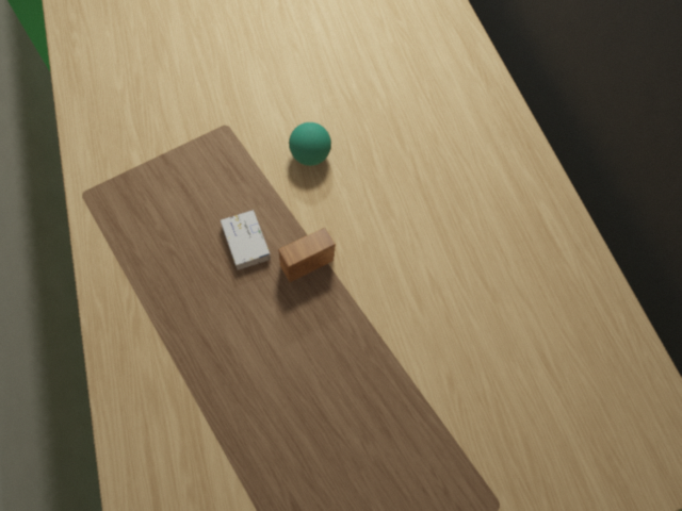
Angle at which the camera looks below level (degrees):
65
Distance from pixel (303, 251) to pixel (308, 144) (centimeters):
17.6
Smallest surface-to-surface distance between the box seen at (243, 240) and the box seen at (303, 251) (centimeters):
1.7
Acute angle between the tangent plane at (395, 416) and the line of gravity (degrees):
90
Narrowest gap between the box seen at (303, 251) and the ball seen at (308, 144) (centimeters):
12.6
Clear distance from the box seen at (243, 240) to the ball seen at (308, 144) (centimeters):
10.5
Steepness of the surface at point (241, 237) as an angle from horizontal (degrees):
0
